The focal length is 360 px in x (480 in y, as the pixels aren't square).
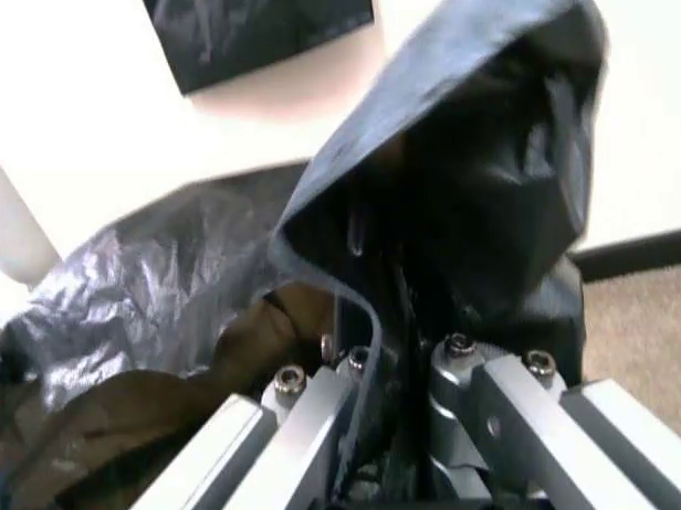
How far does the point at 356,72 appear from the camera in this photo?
0.51 meters

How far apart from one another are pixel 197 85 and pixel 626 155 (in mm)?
633

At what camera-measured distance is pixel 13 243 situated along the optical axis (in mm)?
964

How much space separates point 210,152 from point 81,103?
21.2cm

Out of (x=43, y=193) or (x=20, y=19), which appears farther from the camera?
(x=43, y=193)

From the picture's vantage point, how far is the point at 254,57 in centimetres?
47.8

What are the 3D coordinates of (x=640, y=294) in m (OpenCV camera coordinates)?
(0.488, 0.048, 0.578)

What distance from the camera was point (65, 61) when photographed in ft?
1.79

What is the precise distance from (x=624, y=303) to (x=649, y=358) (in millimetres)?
88

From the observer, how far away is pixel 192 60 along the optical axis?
0.51m

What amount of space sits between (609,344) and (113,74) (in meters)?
0.82

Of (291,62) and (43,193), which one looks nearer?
(291,62)

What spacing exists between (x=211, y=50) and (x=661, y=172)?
2.176 ft

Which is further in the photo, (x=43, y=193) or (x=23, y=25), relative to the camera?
(x=43, y=193)

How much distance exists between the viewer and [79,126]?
59.3cm

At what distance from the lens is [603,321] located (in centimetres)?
56.7

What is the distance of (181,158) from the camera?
60.1cm

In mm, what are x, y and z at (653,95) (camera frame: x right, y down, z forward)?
(424, -162, 483)

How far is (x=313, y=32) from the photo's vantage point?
450mm

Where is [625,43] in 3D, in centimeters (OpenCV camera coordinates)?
(36.6, -20.4, 45.9)

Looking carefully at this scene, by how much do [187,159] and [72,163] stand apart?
0.22 meters
